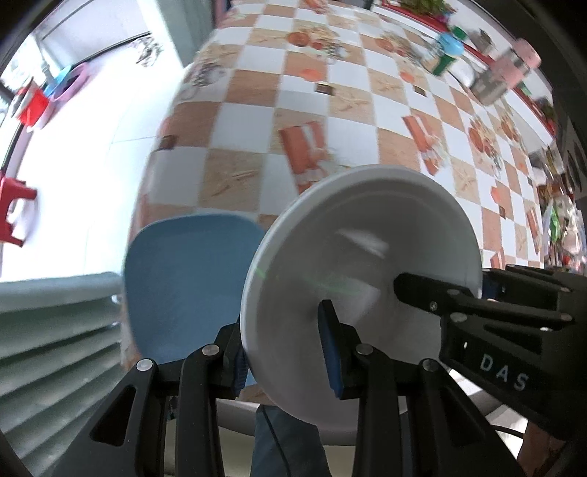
Measured from the camera, the checkered tablecloth at x=257, y=110 sits behind the spot at x=214, y=264 by 0.035 m.
From the viewpoint of this photo, the spot at x=383, y=77 is 0.245 m away.
The extra depth of the spot at x=146, y=272 over the spot at x=347, y=335 is 0.084 m.
The spot at x=340, y=157 and the spot at x=122, y=202 differ in depth, and the closer of them is the spot at x=340, y=157.
The camera is separated from the spot at x=453, y=122 by 0.248 m.
Between the checkered tablecloth at x=257, y=110 and the spot at x=347, y=335, the distance is 0.246 m.
